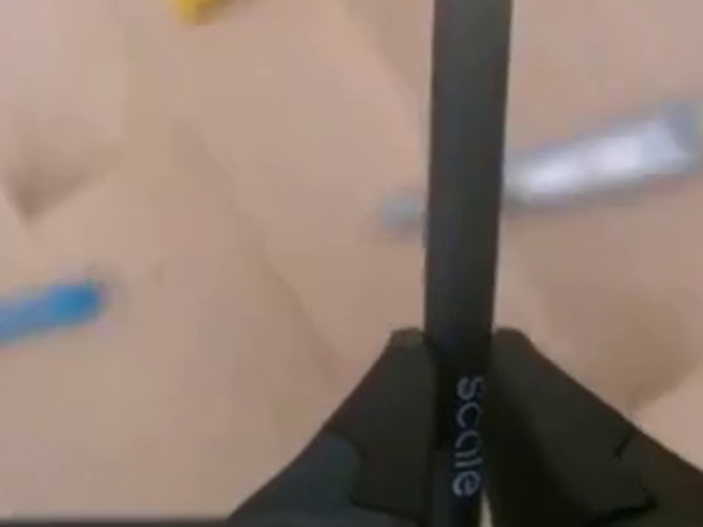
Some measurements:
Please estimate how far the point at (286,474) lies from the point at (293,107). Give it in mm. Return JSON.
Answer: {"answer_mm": 124}
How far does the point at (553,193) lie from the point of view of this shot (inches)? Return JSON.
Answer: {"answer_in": 6.7}
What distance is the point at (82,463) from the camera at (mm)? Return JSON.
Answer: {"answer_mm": 181}
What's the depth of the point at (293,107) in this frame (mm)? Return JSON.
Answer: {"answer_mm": 177}
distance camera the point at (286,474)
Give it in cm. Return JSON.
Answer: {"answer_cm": 6.7}
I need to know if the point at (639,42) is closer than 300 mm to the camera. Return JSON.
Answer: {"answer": true}
